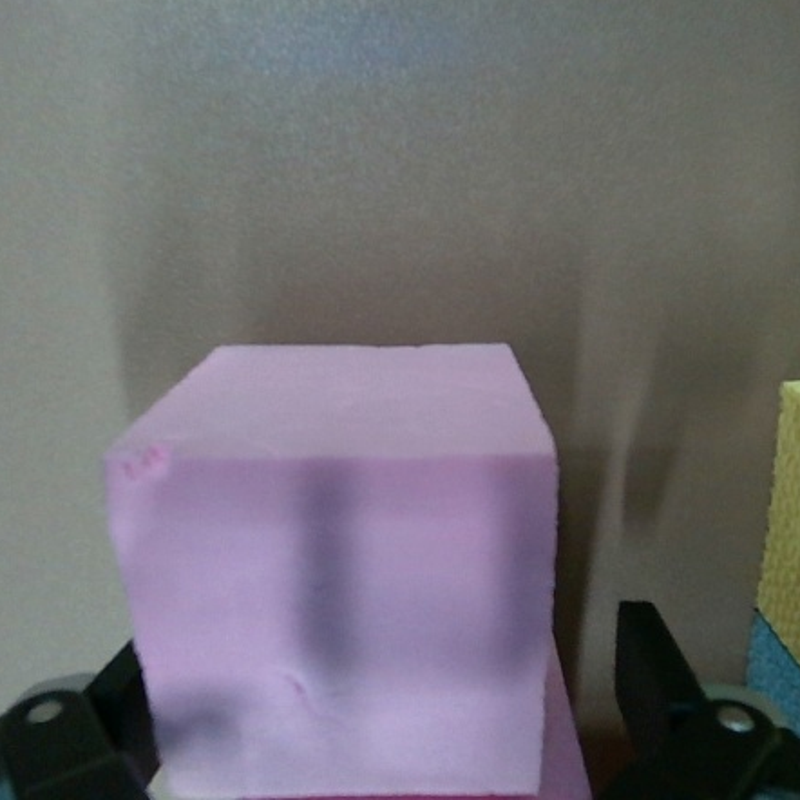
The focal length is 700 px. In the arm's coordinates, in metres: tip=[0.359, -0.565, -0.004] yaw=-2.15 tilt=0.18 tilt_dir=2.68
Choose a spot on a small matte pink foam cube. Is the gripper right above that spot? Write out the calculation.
Small matte pink foam cube: at (342, 565)
Going straight down, the gripper lands at: (415, 621)
Gap right in the image ≈ -0.005 m
Gap up in the image ≈ 0.052 m
Image right, in the arm's axes = (cos(yaw), sin(yaw)) = (cos(-2.15), sin(-2.15)) = (-0.547, -0.837)
Image up, in the arm's axes = (-sin(yaw), cos(yaw)) = (0.837, -0.547)
Move = gap right · image right + gap up · image up = -0.005 · (-0.547, -0.837) + 0.052 · (0.837, -0.547) = (0.046, -0.024) m
Goal = tip + move = (0.359, -0.565) + (0.046, -0.024) = (0.405, -0.589) m
Distance to move = √(0.046² + (-0.024)²) = 0.052 m
Lined up (within 0.02 m)? 0.052 ≥ 0.02, so no
